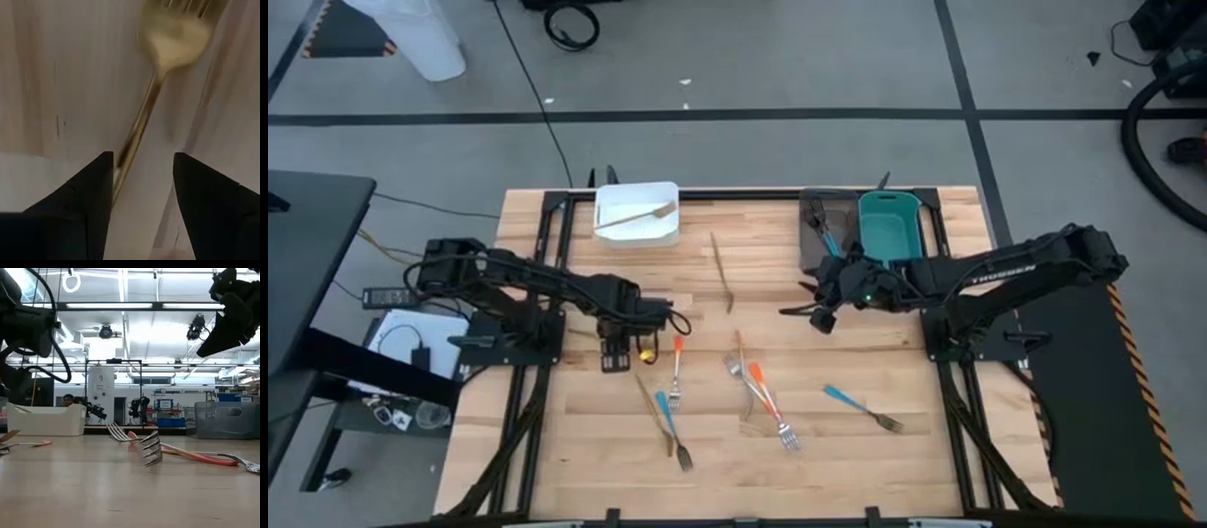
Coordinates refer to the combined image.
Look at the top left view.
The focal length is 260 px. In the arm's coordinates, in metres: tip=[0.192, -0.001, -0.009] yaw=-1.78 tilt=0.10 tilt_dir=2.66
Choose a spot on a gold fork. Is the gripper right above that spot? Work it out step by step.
Gold fork: at (174, 32)
Going straight down, the gripper lands at: (147, 152)
Gap right in the picture ≈ 0.008 m
Gap up in the picture ≈ 0.054 m
Picture right, in the arm's axes = (cos(yaw), sin(yaw)) = (cos(-1.78), sin(-1.78)) = (-0.208, -0.978)
Picture up, in the arm's axes = (-sin(yaw), cos(yaw)) = (0.978, -0.208)
Move = gap right × picture right + gap up × picture up = 0.008 × (-0.208, -0.978) + 0.054 × (0.978, -0.208) = (0.051, -0.019) m
Goal = tip + move = (0.192, -0.001) + (0.051, -0.019) = (0.243, -0.020) m
Length of the move = √(0.051² + (-0.019)²) = 0.054 m
Lined up (within 0.02 m)? 0.054 ≥ 0.02, so no
